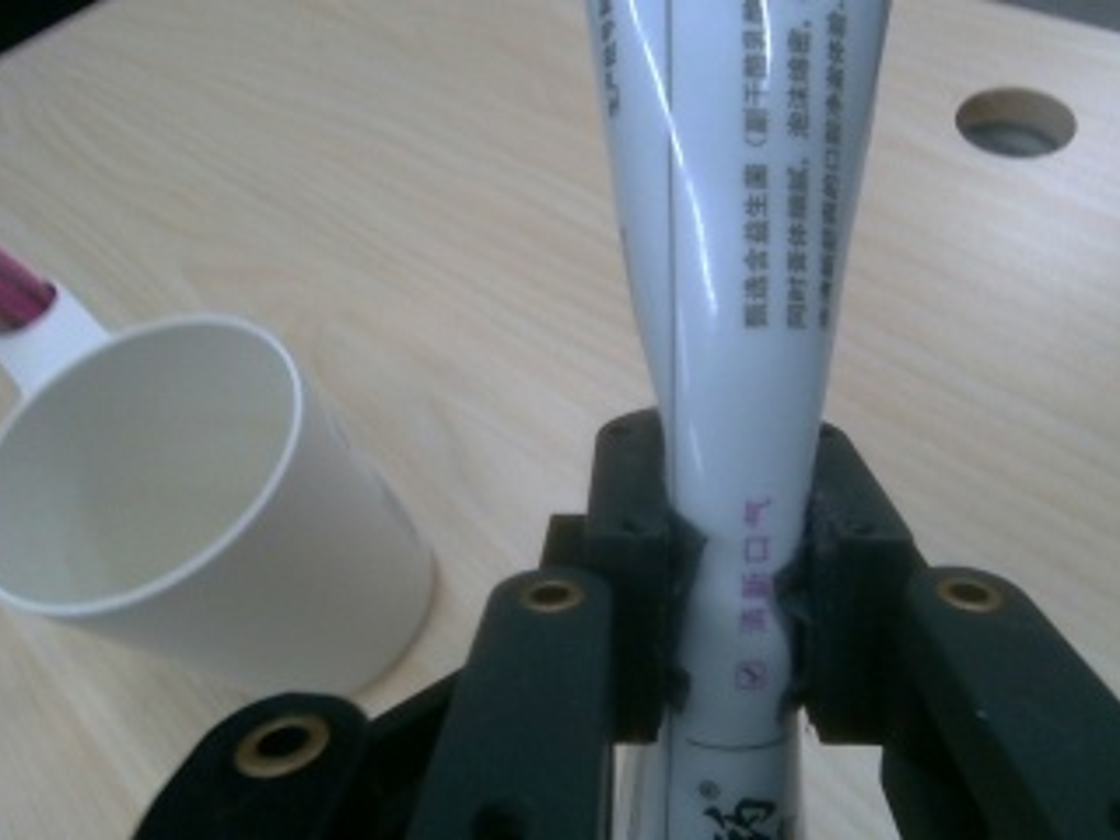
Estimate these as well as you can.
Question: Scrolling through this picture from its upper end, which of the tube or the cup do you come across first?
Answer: the tube

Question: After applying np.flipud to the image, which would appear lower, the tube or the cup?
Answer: the tube

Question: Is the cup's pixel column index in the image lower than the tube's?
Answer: yes

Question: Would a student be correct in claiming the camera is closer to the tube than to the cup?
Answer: yes

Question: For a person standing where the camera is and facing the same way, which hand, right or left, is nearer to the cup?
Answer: left

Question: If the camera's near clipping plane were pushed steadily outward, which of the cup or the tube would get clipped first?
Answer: the tube

